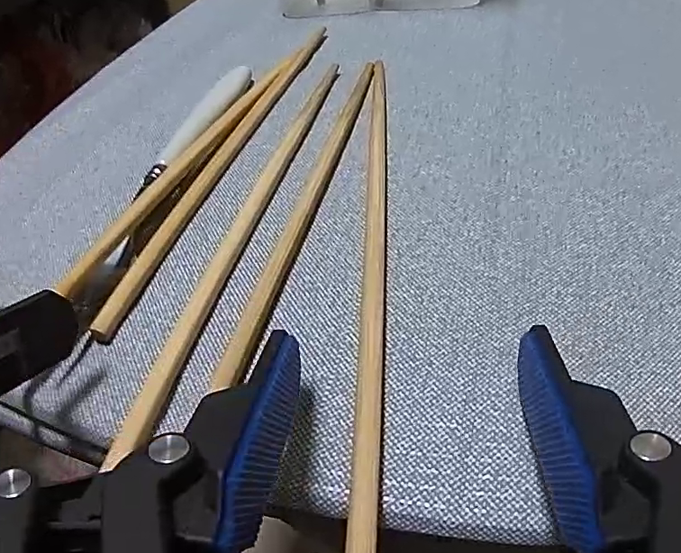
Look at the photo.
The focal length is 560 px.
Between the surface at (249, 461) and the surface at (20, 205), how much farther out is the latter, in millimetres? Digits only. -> 139
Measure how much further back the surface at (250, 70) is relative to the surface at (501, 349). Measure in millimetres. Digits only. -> 156
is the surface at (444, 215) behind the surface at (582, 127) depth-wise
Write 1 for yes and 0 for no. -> 0
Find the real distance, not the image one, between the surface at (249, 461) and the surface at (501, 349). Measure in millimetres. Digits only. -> 77
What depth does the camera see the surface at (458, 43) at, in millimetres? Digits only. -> 282
